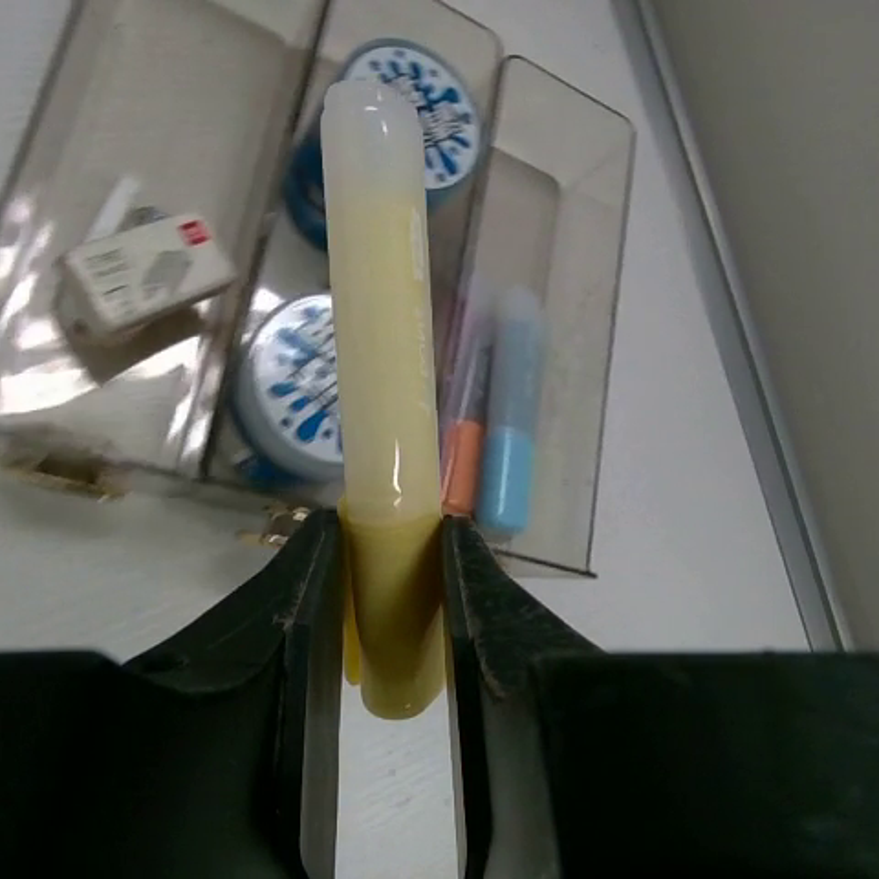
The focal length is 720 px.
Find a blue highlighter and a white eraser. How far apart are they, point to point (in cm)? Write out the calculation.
Blue highlighter: pixel (520, 328), depth ≈ 36.5 cm
White eraser: pixel (151, 270), depth ≈ 24.6 cm
Gap in the image plane ≈ 14.3 cm
Depth gap = 36.5 - 24.6 = 11.9 cm
Straight-line distance = sqrt(gap in the image plane^2 + depth gap^2) = sqrt(14.3^2 + 11.9^2) = 18.6 cm
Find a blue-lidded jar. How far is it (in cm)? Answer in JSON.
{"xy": [401, 65], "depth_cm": 27.2}
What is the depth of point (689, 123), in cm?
47.8
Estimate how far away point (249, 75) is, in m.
0.323
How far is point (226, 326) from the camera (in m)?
0.301
